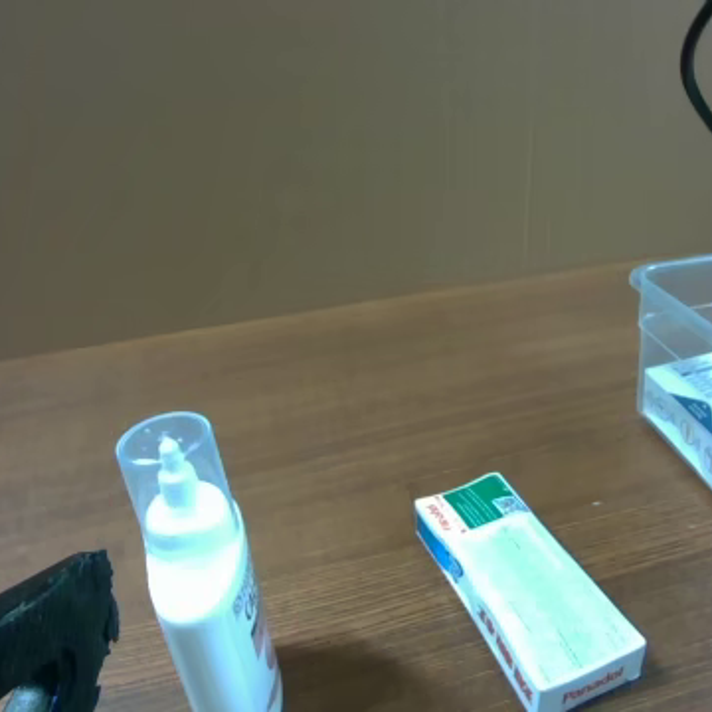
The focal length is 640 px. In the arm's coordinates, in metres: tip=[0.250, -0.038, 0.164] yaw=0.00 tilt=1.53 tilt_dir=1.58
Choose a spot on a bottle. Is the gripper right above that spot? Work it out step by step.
Bottle: pixel (202, 586)
Spot straight below the gripper: below the picture
Gap right in the picture ~ -0.078 m
Gap up in the picture ~ 0.072 m
Picture right, in the arm's axes = (cos(yaw), sin(yaw)) = (cos(0.00), sin(0.00)) = (1.000, 0.000)
Picture up, in the arm's axes = (-sin(yaw), cos(yaw)) = (0.000, 1.000)
Move = gap right * picture right + gap up * picture up = -0.078 * (1.000, 0.000) + 0.072 * (0.000, 1.000) = (-0.078, 0.072) m
Target = tip + move = (0.250, -0.038) + (-0.078, 0.072) = (0.172, 0.034) m
Distance to move = sqrt((-0.078)**2 + 0.072**2) = 0.106 m
Lined up (within 0.02 m)? 0.106 >= 0.02, so no
